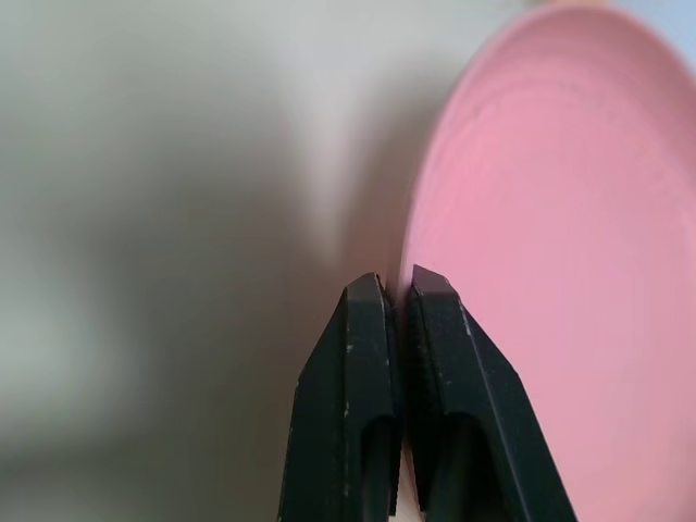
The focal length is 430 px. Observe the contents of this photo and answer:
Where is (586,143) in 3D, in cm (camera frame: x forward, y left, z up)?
(15.5, -8.8, 4.3)

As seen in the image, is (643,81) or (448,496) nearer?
(448,496)

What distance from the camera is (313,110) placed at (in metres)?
0.137

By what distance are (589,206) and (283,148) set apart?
0.114 m

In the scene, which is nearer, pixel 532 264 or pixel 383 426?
pixel 383 426

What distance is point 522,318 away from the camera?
0.134m

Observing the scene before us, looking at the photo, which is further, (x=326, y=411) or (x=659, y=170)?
(x=659, y=170)

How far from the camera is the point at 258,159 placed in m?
0.123

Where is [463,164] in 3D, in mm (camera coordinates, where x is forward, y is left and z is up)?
(125, -35, 28)

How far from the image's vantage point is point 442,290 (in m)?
0.079

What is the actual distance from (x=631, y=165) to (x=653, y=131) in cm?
1.5

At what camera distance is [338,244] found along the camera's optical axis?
0.132 m

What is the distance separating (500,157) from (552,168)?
0.086 feet

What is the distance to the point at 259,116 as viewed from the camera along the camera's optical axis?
0.408 ft

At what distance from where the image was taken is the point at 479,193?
0.128 meters

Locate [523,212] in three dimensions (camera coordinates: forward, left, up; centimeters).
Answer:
(13.8, -5.8, 1.6)

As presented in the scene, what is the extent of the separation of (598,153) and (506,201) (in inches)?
2.14

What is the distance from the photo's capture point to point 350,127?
0.147m

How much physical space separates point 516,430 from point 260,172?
0.303 feet

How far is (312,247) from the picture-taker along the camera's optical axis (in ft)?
0.414

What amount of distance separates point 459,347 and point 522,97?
10.2 cm
